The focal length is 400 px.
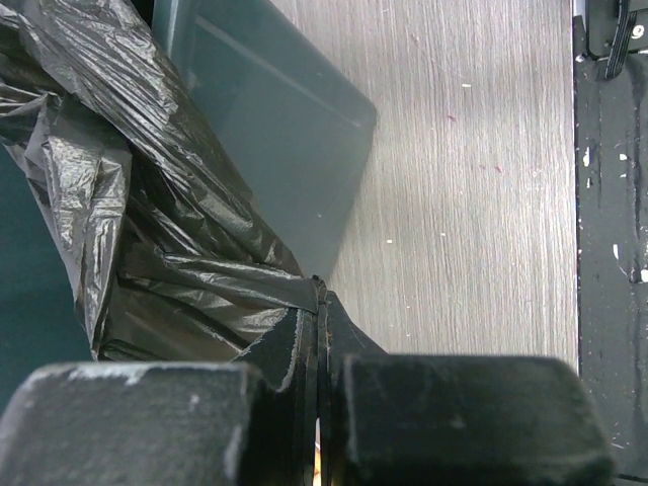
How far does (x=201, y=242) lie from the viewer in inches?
6.28

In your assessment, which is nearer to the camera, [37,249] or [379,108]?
[37,249]

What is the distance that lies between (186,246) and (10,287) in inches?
12.35

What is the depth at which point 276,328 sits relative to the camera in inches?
3.86

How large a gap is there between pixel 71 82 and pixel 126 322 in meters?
0.093

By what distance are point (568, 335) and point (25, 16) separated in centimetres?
48.0

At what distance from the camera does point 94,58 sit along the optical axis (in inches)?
5.74

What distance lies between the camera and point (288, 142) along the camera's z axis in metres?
0.275

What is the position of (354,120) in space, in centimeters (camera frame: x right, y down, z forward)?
(2.9, -12.2, 39.1)

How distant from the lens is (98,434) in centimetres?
3.0

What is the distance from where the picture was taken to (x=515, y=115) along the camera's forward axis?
399 mm

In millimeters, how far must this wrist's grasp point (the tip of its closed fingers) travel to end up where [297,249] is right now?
219

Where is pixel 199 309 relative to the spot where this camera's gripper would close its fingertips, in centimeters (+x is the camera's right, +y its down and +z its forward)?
(-4.8, 0.8, 1.3)

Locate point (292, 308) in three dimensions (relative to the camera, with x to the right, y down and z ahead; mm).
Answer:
(-10, 18, 115)

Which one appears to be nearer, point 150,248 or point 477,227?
point 150,248

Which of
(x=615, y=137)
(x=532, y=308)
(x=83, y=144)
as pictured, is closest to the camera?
(x=83, y=144)

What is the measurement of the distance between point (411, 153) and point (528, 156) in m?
0.119

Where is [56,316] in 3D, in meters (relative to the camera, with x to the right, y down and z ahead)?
(-0.249, 0.066, 0.365)

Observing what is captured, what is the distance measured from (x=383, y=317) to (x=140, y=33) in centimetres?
40.2

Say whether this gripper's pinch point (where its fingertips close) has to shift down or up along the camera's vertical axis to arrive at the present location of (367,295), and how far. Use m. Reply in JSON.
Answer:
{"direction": "down", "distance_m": 0.043}

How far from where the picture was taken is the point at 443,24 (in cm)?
41.5

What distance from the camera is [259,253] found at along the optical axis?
0.160 meters

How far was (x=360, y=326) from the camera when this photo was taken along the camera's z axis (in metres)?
0.498

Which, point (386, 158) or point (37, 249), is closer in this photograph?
point (37, 249)

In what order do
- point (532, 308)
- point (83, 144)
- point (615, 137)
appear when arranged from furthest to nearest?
1. point (532, 308)
2. point (615, 137)
3. point (83, 144)

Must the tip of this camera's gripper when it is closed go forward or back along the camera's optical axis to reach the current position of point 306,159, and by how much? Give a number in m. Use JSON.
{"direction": "forward", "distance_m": 0.165}

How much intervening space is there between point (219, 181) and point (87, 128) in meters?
0.055
